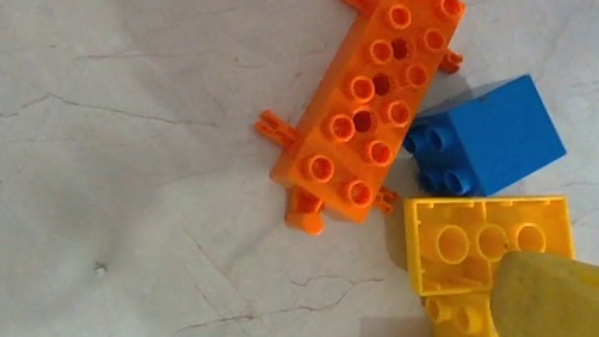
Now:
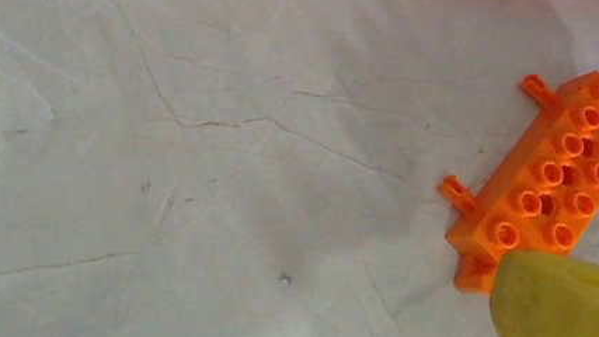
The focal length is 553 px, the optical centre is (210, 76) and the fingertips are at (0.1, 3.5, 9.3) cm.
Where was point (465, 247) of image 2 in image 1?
[288, 185]
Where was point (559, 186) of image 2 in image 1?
[371, 99]
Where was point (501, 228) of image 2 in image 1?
[315, 162]
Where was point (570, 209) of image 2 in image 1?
[385, 122]
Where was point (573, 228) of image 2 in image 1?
[389, 142]
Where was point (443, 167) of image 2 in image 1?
[259, 102]
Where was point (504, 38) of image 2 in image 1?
out of view
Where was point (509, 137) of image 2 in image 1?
[327, 51]
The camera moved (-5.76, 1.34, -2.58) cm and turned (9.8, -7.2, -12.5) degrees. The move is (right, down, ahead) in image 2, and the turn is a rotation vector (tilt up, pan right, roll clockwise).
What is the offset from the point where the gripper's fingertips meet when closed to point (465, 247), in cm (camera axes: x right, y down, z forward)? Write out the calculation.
Same point in image 1: (288, 185)
Lens distortion: small
Corrected for the turn = (288, 185) rotated by (-9.8, 7.2, 12.5) degrees = (328, 315)
Disparity in x = 328 - 465 = -137 px
Pixels from centre = 328 - 210 = 118 px
Depth = (focal length · move right - pixels from centre · move ahead) / disparity = (553 · (-5.76) - 118 · (-2.58)) / (-137) = (-3185.28 - (-304.44)) / (-137) = -2880.84 / (-137) = 21.0 cm
Right of the camera = (x - centre x) · depth / focal length = (465 - 210) · 21.0 / 553 = 9.7 cm
Down from the camera = (y - centre y) · depth / focal length = (247 - 76) · 21.0 / 553 = 6.5 cm
Offset = (right, down, depth) - fingertips = (9.7, 6.5, 21.0) - (0.1, 3.5, 9.3) = (9.6, 3.0, 11.7) cm
If I closed now, would that point be between the fingertips? no
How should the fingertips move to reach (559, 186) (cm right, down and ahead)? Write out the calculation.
Same point in image 1: (371, 99)
Lens distortion: small
Corrected for the turn = (371, 99) rotated by (-9.8, 7.2, 12.5) degrees = (435, 243)
Disparity in x = 435 - 559 = -124 px
Pixels from centre = 435 - 210 = 225 px
Depth = (focal length · move right - pixels from centre · move ahead) / disparity = (553 · (-5.76) - 225 · (-2.58)) / (-124) = (-3185.28 - (-580.5)) / (-124) = -2604.78 / (-124) = 21.0 cm
Right of the camera = (x - centre x) · depth / focal length = (559 - 210) · 21.0 / 553 = 13.3 cm
Down from the camera = (y - centre y) · depth / focal length = (186 - 76) · 21.0 / 553 = 4.2 cm
Offset = (right, down, depth) - fingertips = (13.3, 4.2, 21.0) - (0.1, 3.5, 9.3) = (13.2, 0.7, 11.7) cm
If I closed now, would that point be between the fingertips? no
